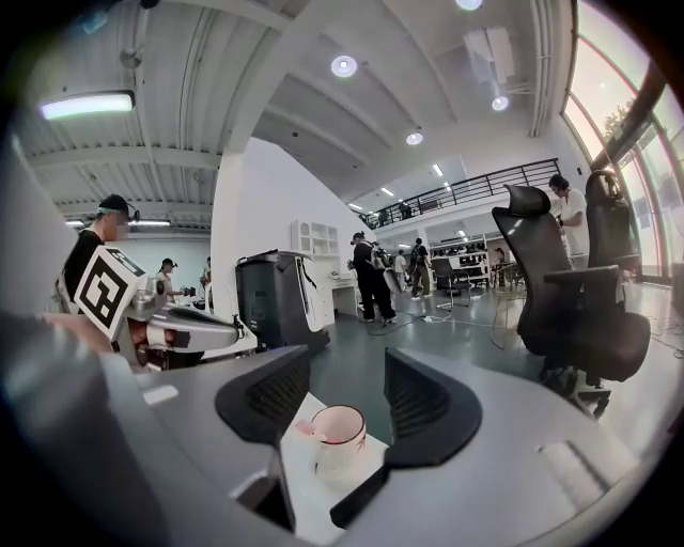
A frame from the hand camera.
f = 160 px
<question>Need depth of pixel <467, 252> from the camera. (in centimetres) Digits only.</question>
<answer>454.7</answer>
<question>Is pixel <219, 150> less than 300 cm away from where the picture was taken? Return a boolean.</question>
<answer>True</answer>
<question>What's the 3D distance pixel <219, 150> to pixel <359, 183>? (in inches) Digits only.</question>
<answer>236.9</answer>
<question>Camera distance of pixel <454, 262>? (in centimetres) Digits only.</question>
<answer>335.6</answer>
